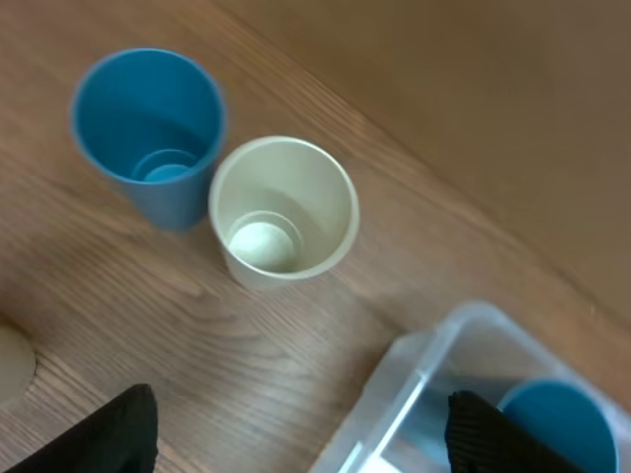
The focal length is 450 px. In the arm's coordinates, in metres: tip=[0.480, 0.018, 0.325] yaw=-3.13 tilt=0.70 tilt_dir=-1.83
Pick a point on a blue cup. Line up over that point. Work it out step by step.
Blue cup: pixel (147, 112)
Spot straight below the gripper: (223, 358)
Offset right in the image ≈ -0.071 m
Offset up in the image ≈ 0.184 m
Image right, in the arm's axes = (cos(yaw), sin(yaw)) = (cos(-3.13), sin(-3.13)) = (-1.000, -0.012)
Image up, in the arm's axes = (-sin(yaw), cos(yaw)) = (0.012, -1.000)
Move = offset right × image right + offset up × image up = -0.071 × (-1.000, -0.012) + 0.184 × (0.012, -1.000) = (0.073, -0.183) m
New position = tip + move = (0.480, 0.018) + (0.073, -0.183) = (0.553, -0.165) m
Length of the move = √(0.073² + (-0.183)²) = 0.197 m
Lined up already (within 0.02 m)? 0.197 ≥ 0.02, so no
